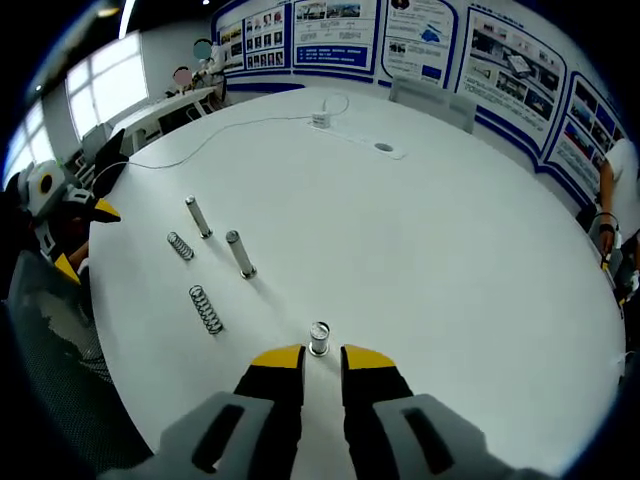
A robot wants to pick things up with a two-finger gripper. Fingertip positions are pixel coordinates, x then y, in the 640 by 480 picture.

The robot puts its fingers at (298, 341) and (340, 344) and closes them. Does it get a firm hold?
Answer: Yes

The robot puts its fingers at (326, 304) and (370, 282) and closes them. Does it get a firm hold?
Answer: No

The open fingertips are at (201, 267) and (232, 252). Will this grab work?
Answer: No

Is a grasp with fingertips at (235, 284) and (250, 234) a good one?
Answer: Yes

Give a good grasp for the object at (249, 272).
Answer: [[225, 265], [257, 249]]

